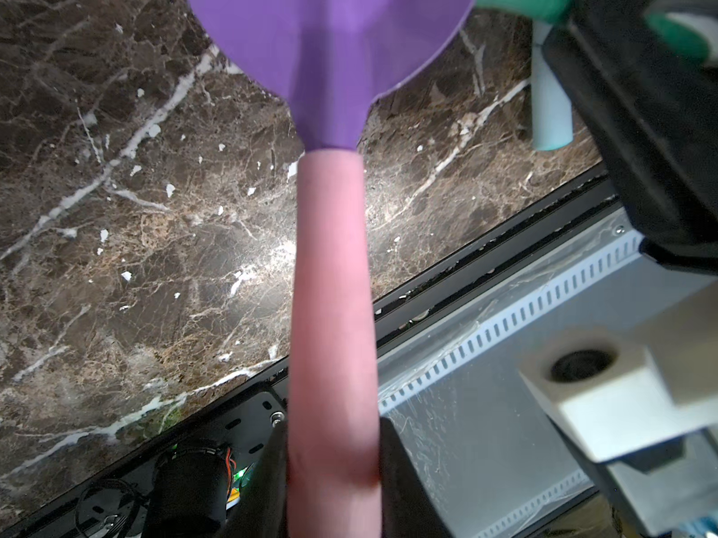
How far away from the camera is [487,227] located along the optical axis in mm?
297

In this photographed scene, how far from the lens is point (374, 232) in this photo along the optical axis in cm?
25.9

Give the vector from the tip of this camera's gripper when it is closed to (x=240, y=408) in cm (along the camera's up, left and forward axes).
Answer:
(-7.4, 10.1, 17.8)

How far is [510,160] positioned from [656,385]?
0.226 meters

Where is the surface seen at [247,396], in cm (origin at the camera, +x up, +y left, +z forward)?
(-11.0, 10.4, 27.1)

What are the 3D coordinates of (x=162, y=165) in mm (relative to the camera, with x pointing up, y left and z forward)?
(65, 132, 188)

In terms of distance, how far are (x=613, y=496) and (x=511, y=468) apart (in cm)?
44.6

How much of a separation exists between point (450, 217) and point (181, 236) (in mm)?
223

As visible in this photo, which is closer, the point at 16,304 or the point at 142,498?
the point at 16,304

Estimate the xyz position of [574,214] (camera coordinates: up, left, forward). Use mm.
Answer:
(52, -212, 326)

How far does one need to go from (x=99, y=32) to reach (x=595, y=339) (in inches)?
10.79

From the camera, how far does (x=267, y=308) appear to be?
25.2 cm

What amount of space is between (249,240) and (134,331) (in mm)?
114

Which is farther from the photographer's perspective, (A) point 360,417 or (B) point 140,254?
(B) point 140,254

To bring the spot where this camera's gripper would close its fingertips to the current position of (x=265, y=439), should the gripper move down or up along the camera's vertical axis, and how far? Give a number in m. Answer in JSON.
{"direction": "down", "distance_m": 0.110}

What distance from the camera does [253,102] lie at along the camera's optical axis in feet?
0.633

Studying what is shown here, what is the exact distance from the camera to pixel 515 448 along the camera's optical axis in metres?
0.451

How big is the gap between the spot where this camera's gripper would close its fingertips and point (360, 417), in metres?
0.031

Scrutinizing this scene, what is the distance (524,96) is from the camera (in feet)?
0.849

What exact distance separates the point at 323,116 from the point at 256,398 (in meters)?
0.266

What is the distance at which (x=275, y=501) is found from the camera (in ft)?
0.206

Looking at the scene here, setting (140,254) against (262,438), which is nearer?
(140,254)

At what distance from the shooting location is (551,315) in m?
0.369

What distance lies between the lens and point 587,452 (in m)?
0.096

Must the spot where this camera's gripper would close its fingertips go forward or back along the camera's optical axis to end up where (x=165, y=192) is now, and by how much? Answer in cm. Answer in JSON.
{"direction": "forward", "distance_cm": 9.8}

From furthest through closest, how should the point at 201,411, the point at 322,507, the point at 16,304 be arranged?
the point at 201,411 > the point at 16,304 > the point at 322,507

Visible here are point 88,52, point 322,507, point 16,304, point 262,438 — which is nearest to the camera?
point 322,507
